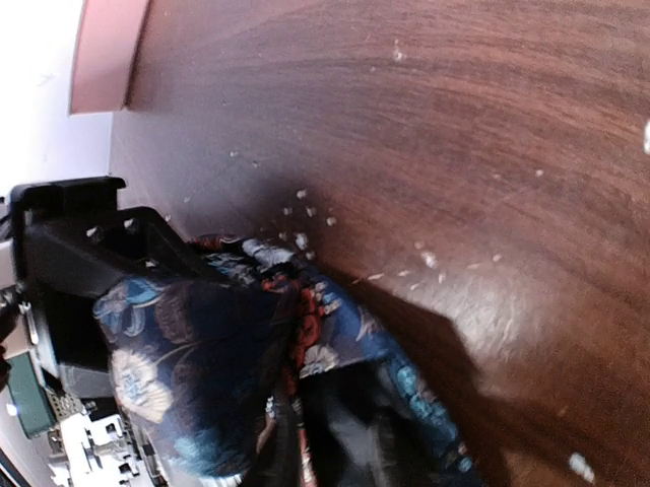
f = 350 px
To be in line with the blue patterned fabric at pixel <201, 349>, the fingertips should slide 3.4cm left.
